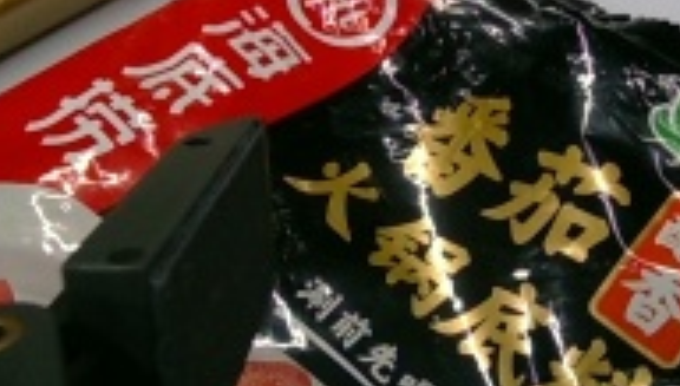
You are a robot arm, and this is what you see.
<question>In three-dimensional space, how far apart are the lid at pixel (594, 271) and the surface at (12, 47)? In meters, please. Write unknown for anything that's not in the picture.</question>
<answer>unknown</answer>
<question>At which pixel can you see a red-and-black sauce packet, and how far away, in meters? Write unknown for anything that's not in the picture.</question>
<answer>(476, 164), 0.152 meters</answer>
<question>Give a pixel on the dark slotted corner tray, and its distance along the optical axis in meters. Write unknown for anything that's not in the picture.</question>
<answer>unknown</answer>
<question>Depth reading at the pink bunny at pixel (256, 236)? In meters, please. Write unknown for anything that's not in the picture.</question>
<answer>unknown</answer>
